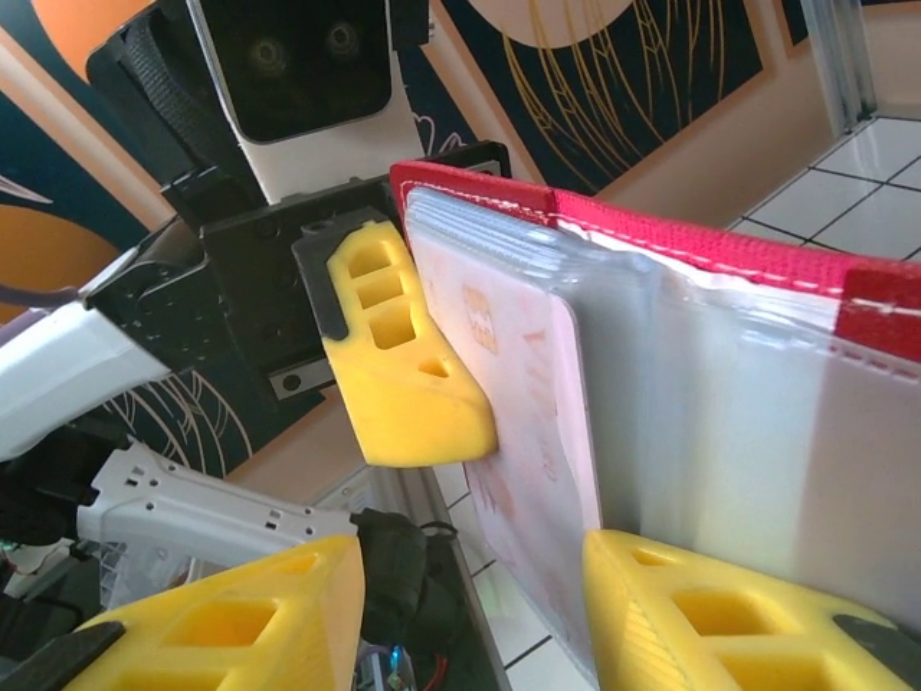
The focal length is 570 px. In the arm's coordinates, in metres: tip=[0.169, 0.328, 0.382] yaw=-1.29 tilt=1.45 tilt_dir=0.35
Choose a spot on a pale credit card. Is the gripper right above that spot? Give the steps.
Pale credit card: pixel (525, 390)
Going straight down, the gripper lands at: (559, 647)
Offset right in the picture ~ 0.020 m, after correcting for the viewing angle (in raw pixels, the point is left of the landing spot)
Offset up in the picture ~ 0.014 m
Picture right, in the arm's axes = (cos(yaw), sin(yaw)) = (cos(-1.29), sin(-1.29)) = (0.277, -0.961)
Picture up, in the arm's axes = (-sin(yaw), cos(yaw)) = (0.961, 0.277)
Move = offset right * picture right + offset up * picture up = 0.020 * (0.277, -0.961) + 0.014 * (0.961, 0.277) = (0.019, -0.015) m
Goal = tip + move = (0.169, 0.328) + (0.019, -0.015) = (0.188, 0.313) m
Length of the move = sqrt(0.019**2 + (-0.015)**2) = 0.024 m
Lined up (within 0.02 m)? 0.024 >= 0.02, so no
